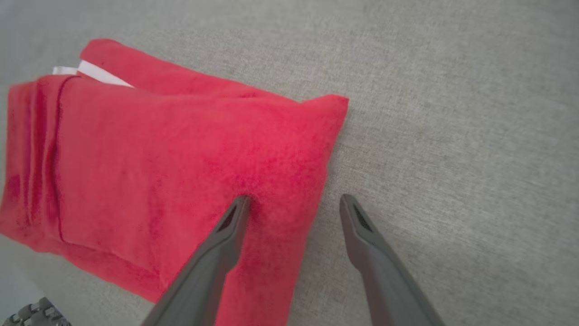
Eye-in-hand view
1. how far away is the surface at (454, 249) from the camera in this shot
11.1 cm
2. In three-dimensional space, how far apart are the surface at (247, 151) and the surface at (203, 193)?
3.3 cm
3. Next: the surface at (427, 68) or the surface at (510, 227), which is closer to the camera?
The surface at (510, 227)
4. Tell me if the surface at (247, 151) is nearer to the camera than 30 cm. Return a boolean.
True
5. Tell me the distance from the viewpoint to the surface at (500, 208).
11.1 cm
